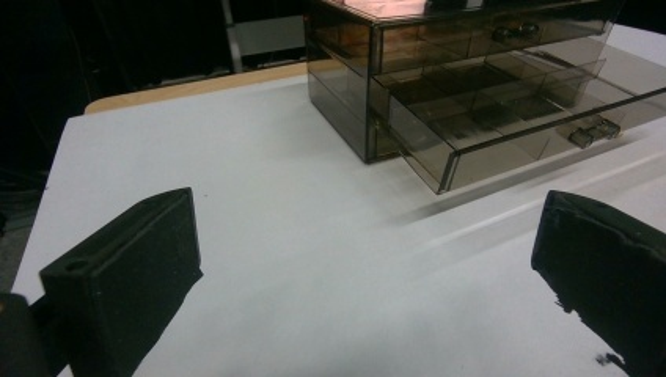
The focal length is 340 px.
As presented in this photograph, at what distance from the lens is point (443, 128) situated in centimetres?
27.7

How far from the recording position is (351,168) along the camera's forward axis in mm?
267

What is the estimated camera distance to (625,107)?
0.729 ft

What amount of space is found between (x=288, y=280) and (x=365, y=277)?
1.68 inches

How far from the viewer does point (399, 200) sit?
0.779 feet

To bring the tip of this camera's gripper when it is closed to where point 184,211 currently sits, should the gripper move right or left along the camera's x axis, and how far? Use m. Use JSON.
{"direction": "left", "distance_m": 0.045}

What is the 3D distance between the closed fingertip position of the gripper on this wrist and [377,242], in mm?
100

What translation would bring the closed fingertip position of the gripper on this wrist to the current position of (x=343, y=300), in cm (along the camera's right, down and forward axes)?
(-0.4, 5.1, 6.5)

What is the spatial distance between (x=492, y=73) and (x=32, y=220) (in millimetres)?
1408

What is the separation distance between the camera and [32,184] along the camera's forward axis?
1.102m

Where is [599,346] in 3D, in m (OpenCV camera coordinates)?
(0.123, 0.073, 0.156)

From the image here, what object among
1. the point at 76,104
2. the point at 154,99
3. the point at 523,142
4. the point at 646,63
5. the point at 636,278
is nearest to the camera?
the point at 636,278

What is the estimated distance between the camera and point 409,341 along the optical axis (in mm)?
160

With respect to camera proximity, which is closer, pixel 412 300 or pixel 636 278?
pixel 636 278

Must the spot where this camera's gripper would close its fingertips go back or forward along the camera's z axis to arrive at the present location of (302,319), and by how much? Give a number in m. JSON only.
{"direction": "forward", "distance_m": 0.057}

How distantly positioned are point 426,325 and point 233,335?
94 millimetres

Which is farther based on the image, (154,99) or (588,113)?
(154,99)

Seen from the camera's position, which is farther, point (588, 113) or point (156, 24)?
point (156, 24)

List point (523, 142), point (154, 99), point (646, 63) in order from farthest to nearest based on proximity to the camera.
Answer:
point (154, 99) > point (646, 63) > point (523, 142)

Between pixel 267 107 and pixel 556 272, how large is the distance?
31.5 centimetres

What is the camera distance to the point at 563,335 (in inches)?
6.31

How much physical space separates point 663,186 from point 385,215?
0.666ft

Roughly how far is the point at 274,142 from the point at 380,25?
0.137 metres

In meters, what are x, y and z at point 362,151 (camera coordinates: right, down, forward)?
(0.023, -0.029, 0.267)

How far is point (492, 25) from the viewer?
0.789 ft

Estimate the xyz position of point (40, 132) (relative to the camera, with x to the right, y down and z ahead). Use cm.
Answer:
(-92.8, -17.8, 107.1)

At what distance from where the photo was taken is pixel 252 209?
0.768 ft
